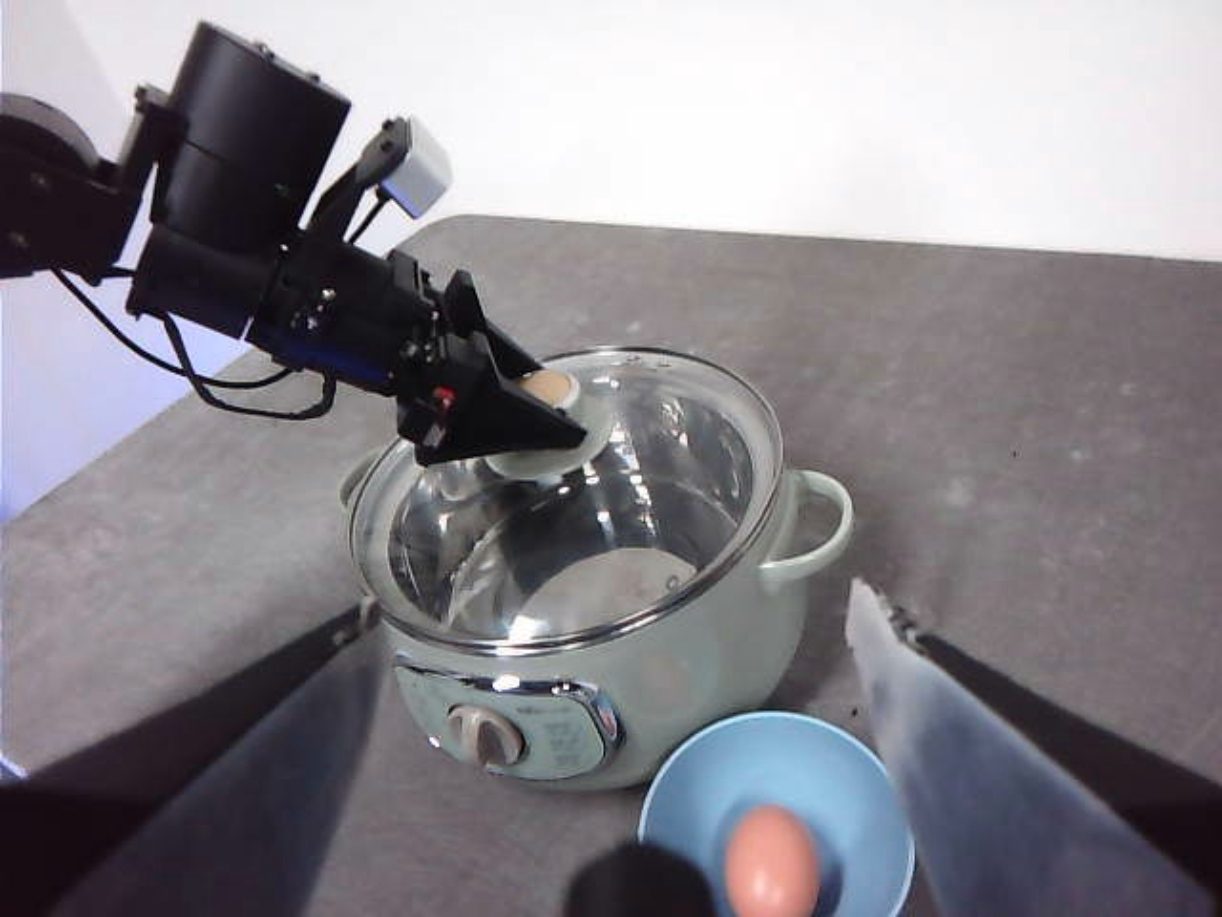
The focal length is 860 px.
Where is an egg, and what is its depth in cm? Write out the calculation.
Pixel: (776, 860)
Opposite edges: (724, 860), (820, 860)
Span in pixels = 820 − 724 = 96 px
Actual span ≈ 4.3 cm
Depth = focal length × actual span / span in pixels = 860 × 4.3 / 96 = 38.5 cm
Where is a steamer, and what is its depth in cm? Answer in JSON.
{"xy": [707, 650], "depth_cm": 40.4}
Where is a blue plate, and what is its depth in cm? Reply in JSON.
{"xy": [688, 810], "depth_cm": 41.6}
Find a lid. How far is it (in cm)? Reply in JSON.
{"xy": [631, 476], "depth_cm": 53.7}
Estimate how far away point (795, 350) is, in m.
0.743
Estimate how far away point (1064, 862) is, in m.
0.083
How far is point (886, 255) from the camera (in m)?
0.830
